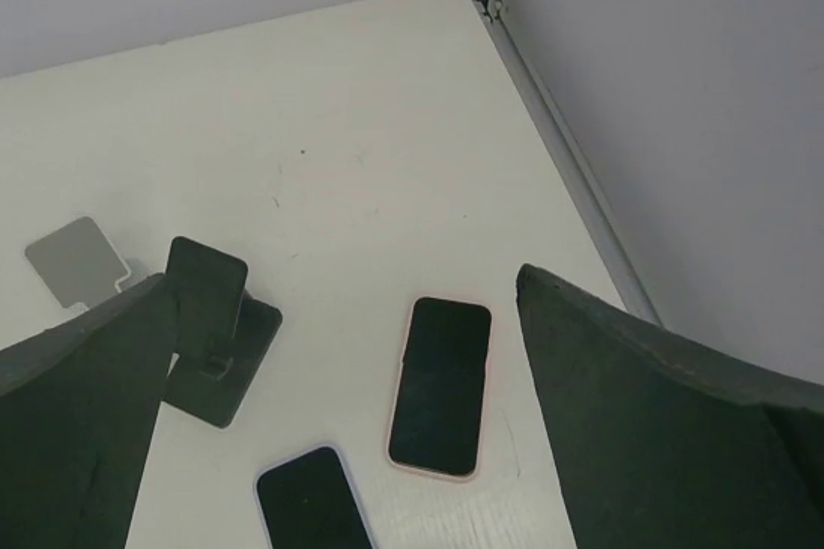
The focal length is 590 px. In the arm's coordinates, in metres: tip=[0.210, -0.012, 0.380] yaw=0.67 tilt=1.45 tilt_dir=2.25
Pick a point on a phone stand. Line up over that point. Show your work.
Phone stand: at (226, 330)
Going straight down, the gripper lands at: (387, 487)
Gap right in the image ≈ -0.117 m
Gap up in the image ≈ 0.102 m
Image right, in the arm's axes = (cos(yaw), sin(yaw)) = (cos(0.67), sin(0.67)) = (0.784, 0.621)
Image up, in the arm's axes = (-sin(yaw), cos(yaw)) = (-0.621, 0.784)
Move = gap right × image right + gap up × image up = -0.117 × (0.784, 0.621) + 0.102 × (-0.621, 0.784) = (-0.155, 0.007) m
New position = tip + move = (0.210, -0.012) + (-0.155, 0.007) = (0.055, -0.005) m
Distance to move = √((-0.155)² + 0.007²) = 0.155 m
Lined up before the move (within 0.02 m)? 0.155 ≥ 0.02, so no
